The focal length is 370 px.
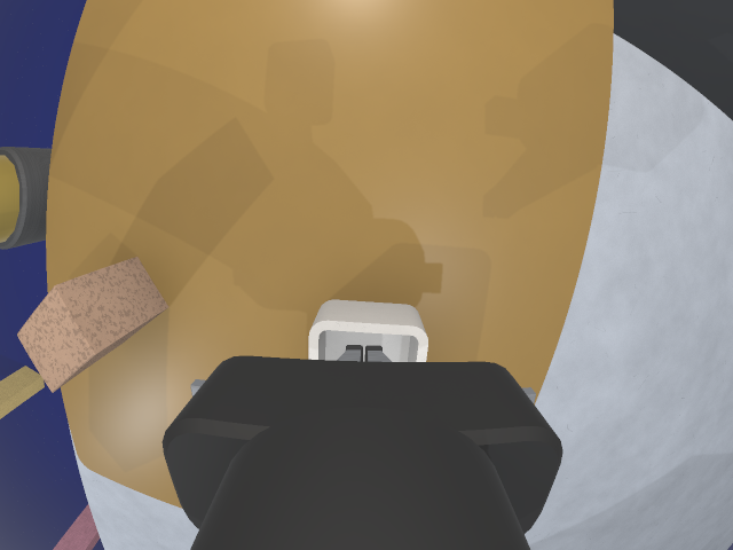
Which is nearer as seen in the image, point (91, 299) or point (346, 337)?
point (91, 299)

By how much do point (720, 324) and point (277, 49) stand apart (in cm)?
43.9

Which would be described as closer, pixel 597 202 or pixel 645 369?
pixel 597 202

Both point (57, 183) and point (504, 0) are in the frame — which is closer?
point (504, 0)

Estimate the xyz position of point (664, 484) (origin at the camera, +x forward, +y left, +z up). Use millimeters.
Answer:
(281, -345, -241)

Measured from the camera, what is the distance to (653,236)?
0.726 ft

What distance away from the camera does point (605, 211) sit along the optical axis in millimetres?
219

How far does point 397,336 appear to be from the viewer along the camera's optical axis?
236 millimetres

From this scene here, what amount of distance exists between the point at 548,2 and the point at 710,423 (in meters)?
0.445

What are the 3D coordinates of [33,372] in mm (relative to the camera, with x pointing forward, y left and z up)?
(1124, 1462, -430)

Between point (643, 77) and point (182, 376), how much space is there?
0.416 meters

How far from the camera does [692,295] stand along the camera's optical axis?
0.757 ft

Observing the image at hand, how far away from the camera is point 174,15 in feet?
0.628

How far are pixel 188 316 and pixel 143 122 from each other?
0.141 meters

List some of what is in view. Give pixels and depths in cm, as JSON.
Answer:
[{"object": "box", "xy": [88, 320], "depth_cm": 16.1}]

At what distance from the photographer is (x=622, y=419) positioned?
257 millimetres

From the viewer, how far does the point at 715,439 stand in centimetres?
26.9

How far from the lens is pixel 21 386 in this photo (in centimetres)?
101.4
